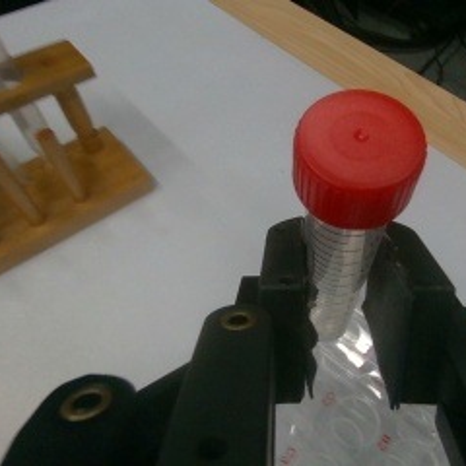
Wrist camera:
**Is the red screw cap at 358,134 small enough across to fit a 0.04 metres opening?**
yes

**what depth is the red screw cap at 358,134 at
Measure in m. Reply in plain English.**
The red screw cap at 358,134 has a depth from the camera of 0.053 metres.

